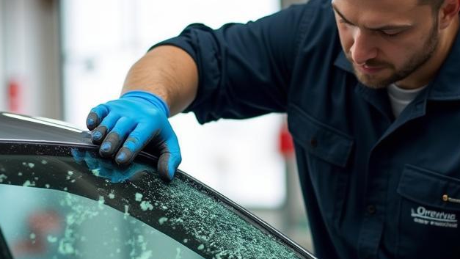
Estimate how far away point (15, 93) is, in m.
7.176
